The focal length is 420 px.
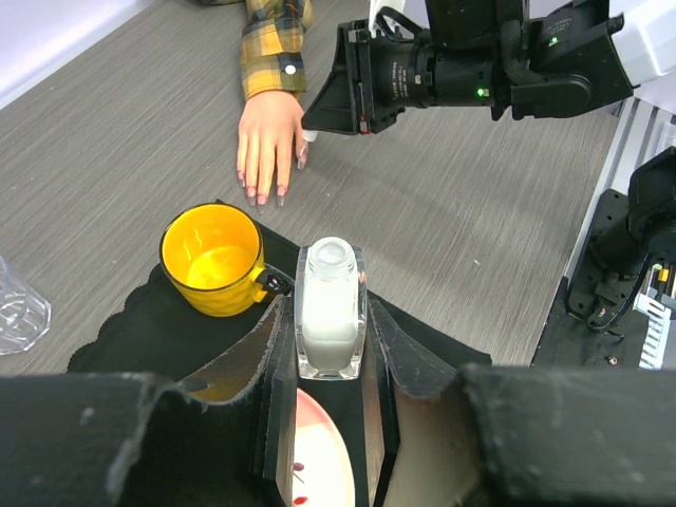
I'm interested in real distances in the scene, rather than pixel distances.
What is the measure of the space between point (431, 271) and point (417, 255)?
0.99 inches

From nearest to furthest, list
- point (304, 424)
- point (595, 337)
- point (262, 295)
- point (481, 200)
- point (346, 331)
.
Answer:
point (346, 331) → point (304, 424) → point (262, 295) → point (595, 337) → point (481, 200)

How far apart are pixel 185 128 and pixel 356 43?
274mm

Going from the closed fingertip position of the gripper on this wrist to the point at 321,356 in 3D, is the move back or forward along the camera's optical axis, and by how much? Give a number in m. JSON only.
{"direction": "back", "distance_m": 0.030}

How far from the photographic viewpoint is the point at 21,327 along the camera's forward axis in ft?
1.247

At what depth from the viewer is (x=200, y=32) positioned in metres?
0.611

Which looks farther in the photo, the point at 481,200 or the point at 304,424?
the point at 481,200

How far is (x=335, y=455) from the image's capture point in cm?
36.4

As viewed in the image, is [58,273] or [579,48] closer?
[579,48]

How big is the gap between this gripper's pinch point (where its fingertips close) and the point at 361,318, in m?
0.034

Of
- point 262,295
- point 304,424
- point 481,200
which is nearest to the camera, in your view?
point 304,424

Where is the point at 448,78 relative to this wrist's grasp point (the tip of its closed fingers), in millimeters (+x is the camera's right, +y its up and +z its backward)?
(94, 164, -191)

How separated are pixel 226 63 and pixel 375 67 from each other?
31.0 centimetres

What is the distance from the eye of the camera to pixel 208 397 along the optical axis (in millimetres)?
65

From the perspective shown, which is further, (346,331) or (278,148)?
(278,148)

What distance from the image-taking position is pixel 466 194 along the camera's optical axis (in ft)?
1.723

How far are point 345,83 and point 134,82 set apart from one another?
33.2 cm

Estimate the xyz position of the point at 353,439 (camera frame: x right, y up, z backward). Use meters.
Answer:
(0.013, -0.169, -0.378)

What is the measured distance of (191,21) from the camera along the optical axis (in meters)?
0.620

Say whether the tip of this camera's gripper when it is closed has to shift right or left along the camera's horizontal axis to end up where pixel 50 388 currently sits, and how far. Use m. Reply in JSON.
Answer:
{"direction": "left", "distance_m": 0.020}

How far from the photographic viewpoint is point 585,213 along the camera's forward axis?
531 mm

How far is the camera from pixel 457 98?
34.9cm

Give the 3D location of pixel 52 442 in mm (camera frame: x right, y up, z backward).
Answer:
(-21, -14, -30)

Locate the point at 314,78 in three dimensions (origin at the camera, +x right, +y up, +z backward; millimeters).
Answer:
(-35, 253, -592)

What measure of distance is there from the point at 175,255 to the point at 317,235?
0.159 metres

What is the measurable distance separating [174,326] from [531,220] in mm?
435

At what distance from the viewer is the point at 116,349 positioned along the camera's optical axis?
39.6 cm
